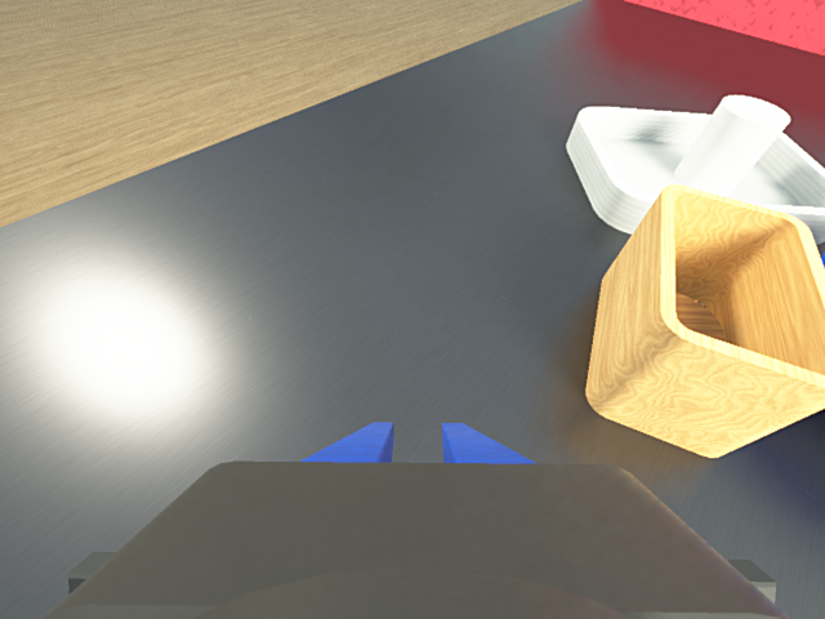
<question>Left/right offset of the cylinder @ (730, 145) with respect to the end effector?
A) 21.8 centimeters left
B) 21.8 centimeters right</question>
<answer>B)</answer>
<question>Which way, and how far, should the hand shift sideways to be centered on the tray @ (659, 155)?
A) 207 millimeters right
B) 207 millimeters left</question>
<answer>A)</answer>
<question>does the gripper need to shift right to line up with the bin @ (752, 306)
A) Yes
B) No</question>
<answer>A)</answer>
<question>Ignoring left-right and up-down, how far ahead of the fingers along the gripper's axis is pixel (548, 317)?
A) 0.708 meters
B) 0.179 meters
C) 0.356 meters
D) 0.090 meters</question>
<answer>D)</answer>
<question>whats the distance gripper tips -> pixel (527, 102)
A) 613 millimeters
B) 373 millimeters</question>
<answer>B)</answer>
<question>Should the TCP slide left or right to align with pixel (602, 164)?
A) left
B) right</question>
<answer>B)</answer>
